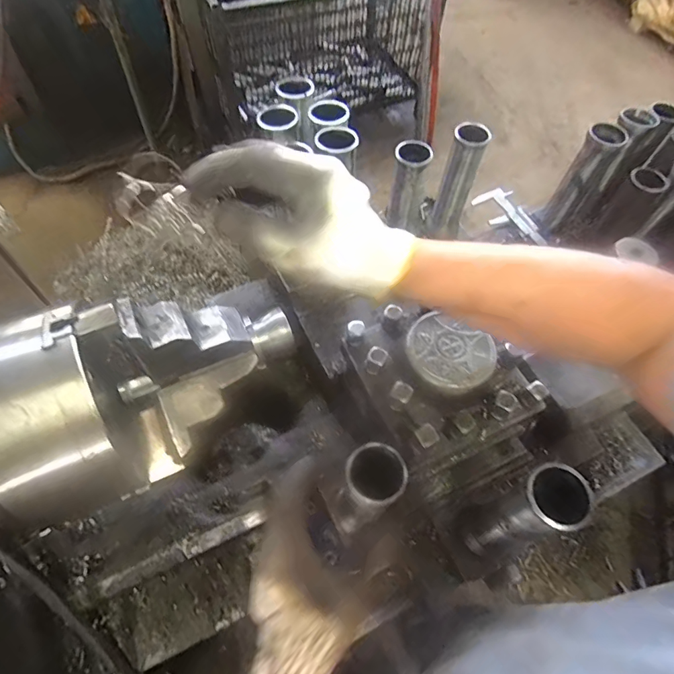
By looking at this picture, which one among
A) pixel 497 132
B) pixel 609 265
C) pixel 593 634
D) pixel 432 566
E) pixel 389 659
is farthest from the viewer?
pixel 497 132

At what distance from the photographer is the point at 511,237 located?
81.1 cm

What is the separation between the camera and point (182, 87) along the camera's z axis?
191.5 centimetres

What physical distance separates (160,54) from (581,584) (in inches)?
90.06

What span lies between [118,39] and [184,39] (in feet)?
1.085

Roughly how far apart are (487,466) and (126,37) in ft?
6.120

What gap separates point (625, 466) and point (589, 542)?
3.135ft

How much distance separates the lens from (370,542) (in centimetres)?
50.5

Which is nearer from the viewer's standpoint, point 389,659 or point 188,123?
point 389,659

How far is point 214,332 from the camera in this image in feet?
1.488

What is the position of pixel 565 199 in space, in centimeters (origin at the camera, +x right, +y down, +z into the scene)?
(40.1, -24.1, 76.6)

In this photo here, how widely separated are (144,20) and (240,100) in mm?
533

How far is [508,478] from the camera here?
0.547 m

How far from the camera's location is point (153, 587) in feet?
1.819

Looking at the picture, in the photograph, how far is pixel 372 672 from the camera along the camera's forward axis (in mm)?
1121

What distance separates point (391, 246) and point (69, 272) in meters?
1.406

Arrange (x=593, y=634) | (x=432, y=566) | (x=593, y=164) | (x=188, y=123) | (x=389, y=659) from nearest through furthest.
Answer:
(x=593, y=634) → (x=432, y=566) → (x=593, y=164) → (x=389, y=659) → (x=188, y=123)

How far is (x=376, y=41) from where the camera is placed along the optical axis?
2123 mm

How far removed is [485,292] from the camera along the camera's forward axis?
313 mm

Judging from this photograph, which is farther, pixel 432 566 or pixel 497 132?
pixel 497 132

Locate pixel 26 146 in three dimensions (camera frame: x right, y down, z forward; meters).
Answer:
(-1.350, -0.828, 1.900)

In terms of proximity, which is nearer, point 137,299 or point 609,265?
point 609,265

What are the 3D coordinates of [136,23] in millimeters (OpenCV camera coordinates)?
(-713, -1114, 1554)
